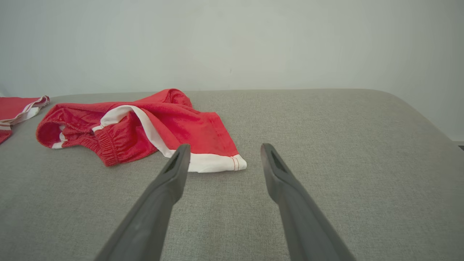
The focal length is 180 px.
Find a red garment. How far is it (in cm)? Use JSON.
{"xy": [124, 129], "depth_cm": 25.3}
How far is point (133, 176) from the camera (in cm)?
24.5
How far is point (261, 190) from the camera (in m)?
0.22
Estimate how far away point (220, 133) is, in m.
0.29
